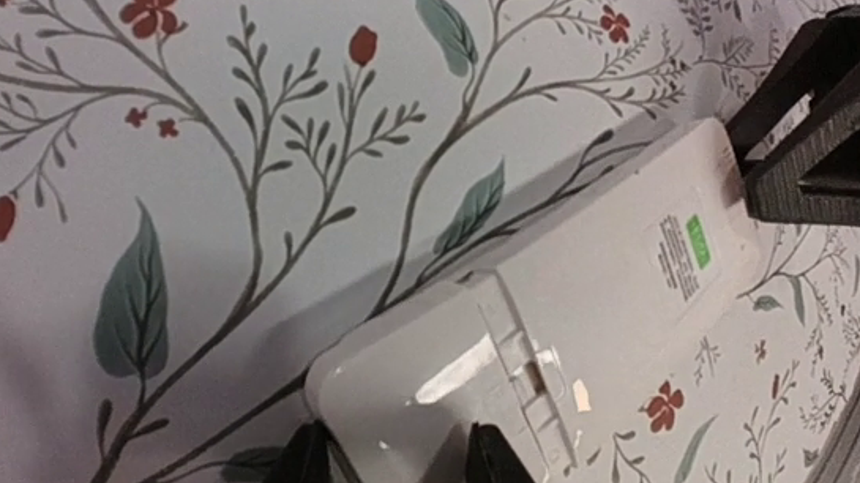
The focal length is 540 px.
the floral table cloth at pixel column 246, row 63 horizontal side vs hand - left
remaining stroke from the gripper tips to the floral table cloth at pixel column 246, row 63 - 4.3 centimeters
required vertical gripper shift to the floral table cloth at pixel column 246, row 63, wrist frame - up by 6.3 centimeters
